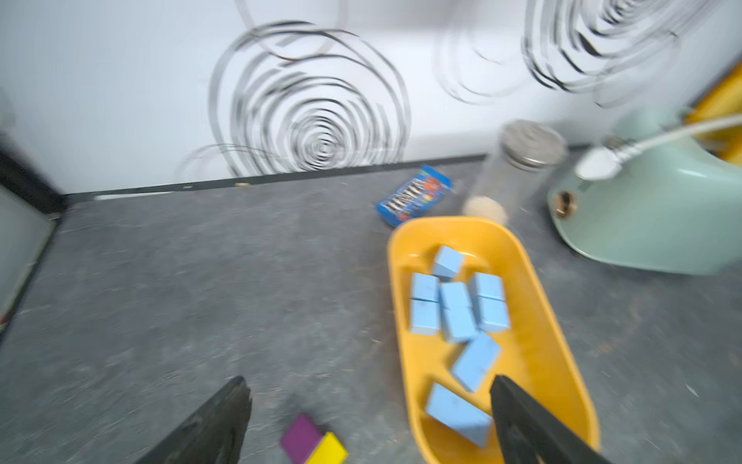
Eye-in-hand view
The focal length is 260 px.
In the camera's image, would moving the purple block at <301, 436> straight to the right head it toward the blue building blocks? Yes.
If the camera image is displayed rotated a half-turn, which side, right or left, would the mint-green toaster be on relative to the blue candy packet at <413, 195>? Left.
